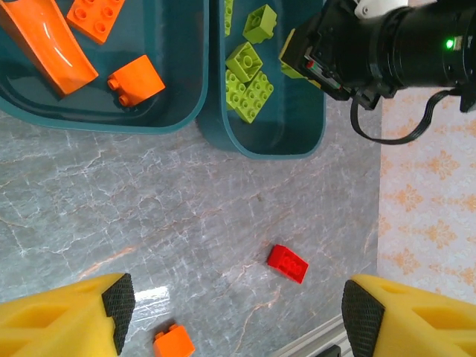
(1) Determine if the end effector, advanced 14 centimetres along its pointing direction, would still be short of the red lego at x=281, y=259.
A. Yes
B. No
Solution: A. Yes
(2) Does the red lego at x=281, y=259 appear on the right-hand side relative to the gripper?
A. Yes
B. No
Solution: A. Yes
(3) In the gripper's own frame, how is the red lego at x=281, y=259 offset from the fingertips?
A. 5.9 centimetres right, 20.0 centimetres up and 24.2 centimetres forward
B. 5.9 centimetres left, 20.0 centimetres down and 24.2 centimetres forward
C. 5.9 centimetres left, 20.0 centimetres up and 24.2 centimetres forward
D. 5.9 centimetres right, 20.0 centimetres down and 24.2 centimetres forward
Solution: D. 5.9 centimetres right, 20.0 centimetres down and 24.2 centimetres forward
